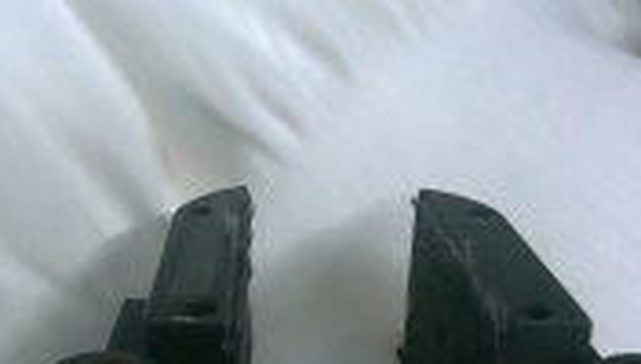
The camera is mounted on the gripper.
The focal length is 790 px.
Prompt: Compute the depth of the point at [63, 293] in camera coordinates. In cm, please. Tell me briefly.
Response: In camera coordinates, the point at [63, 293] has a depth of 15.9 centimetres.

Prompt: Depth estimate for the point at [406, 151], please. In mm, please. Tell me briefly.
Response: The range from the camera to the point at [406, 151] is 221 millimetres.

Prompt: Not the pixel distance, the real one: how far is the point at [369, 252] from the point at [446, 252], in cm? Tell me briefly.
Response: The point at [369, 252] and the point at [446, 252] sit about 8.5 centimetres from each other.

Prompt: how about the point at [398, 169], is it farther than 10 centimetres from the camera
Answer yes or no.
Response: Yes

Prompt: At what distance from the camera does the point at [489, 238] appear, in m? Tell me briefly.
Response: Looking through the camera, the point at [489, 238] is about 0.111 metres away.

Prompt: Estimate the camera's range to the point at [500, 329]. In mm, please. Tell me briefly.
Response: The point at [500, 329] lies at roughly 83 millimetres from the camera.

